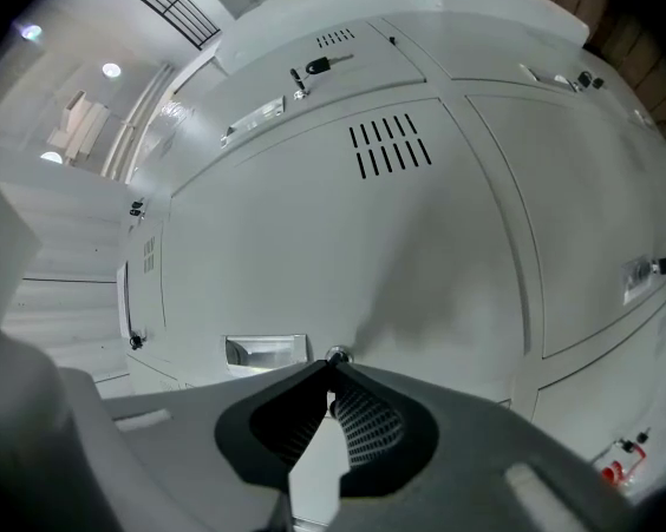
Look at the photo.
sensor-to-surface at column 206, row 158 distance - 218 mm
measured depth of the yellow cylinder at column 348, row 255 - not in view
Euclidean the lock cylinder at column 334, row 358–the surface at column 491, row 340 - 122 mm
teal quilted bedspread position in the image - not found
